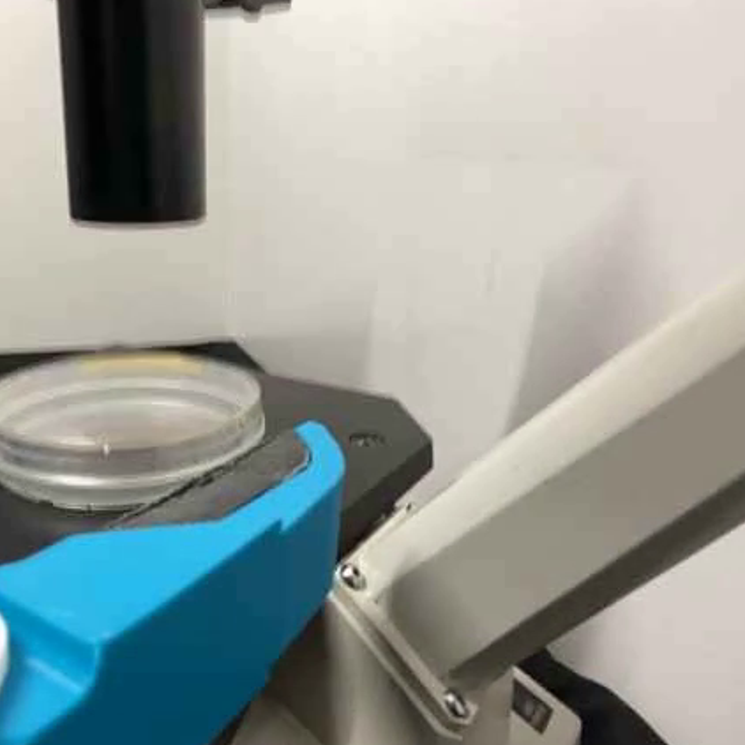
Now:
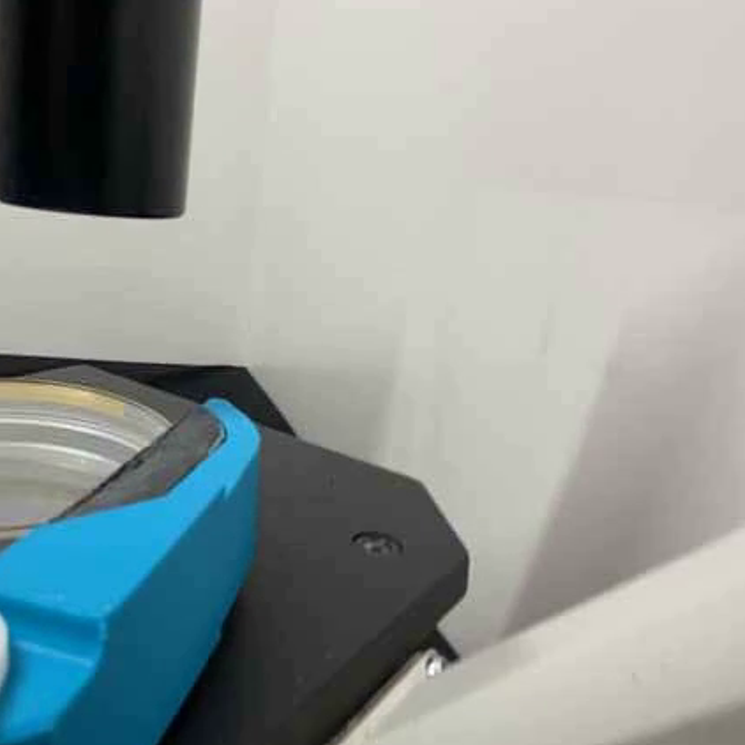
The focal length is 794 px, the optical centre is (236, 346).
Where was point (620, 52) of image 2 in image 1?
[530, 98]
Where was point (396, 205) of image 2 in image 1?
[363, 241]
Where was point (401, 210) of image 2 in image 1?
[368, 245]
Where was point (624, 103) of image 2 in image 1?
[538, 139]
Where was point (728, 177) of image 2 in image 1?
[624, 190]
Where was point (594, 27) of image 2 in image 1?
[507, 80]
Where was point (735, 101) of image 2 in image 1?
[621, 130]
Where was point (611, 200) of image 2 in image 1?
[538, 218]
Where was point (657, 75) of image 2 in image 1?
[560, 114]
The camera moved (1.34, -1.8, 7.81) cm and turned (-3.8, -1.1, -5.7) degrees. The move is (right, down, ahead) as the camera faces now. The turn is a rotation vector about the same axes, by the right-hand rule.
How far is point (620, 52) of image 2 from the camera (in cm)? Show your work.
Same point in image 1: (530, 98)
Lens distortion: small
Without the rotation = (530, 98) rotated by (3.8, 1.1, 5.7) degrees = (581, 69)
Parallax in x = 581 - 620 = -39 px
Pixels from centre = 581 - 236 = 345 px
Depth = (focal length · move right - pixels from centre · move ahead) / parallax = (794 · 1.34 - 345 · 7.81) / (-39) = (1063.96 - 2694.45) / (-39) = -1630.49 / (-39) = 41.8 cm
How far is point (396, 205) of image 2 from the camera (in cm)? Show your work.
Same point in image 1: (363, 241)
Lens distortion: small
Without the rotation = (363, 241) rotated by (3.8, 1.1, 5.7) degrees = (393, 201)
Parallax in y = 201 - 205 = -4 px, too small to triangulate
Depth ≈ 63.4 cm
